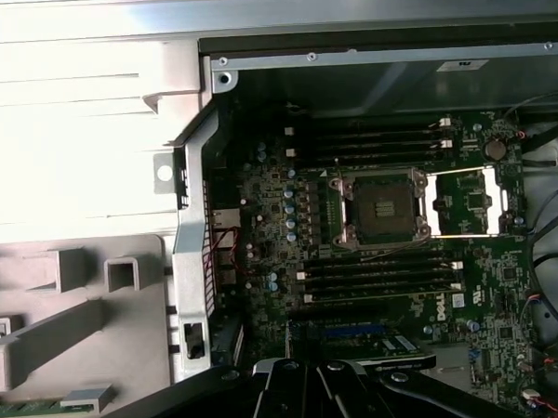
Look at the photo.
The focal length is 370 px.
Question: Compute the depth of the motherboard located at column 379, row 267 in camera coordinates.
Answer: 35 cm

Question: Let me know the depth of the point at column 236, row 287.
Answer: 35 cm

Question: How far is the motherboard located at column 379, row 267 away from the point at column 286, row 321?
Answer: 10 cm

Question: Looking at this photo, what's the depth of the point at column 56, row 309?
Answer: 36 cm

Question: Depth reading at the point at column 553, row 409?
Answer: 33 cm

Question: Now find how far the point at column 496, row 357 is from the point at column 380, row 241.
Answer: 16 cm

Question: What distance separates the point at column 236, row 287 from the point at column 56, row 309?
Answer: 18 cm

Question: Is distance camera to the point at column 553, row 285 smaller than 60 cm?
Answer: yes

